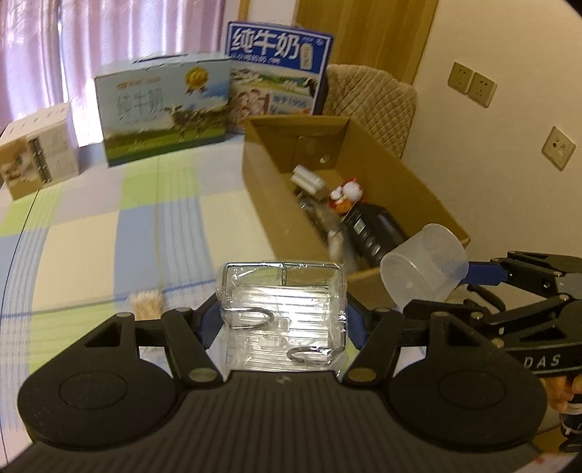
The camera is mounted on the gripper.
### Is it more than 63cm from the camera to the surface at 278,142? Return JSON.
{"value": false}

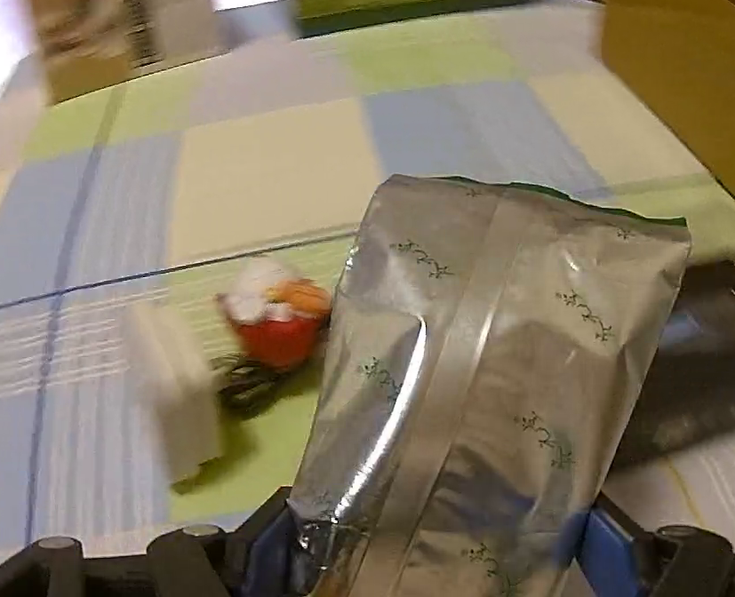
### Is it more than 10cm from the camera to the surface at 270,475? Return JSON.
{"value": true}

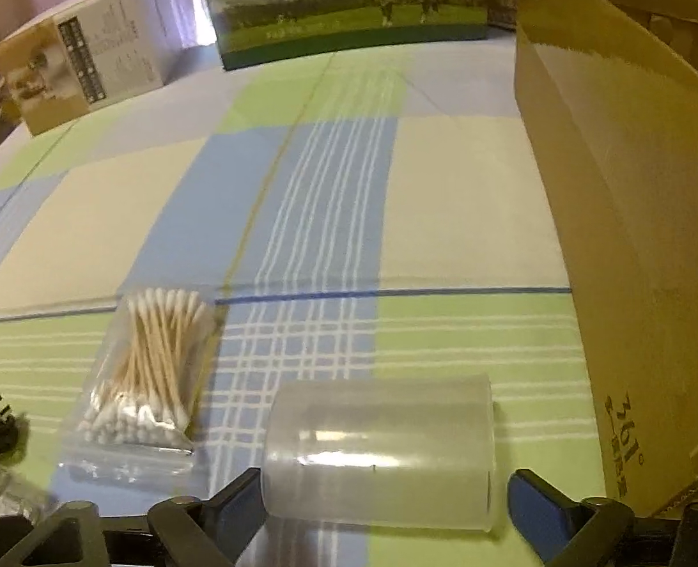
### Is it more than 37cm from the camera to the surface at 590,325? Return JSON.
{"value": false}

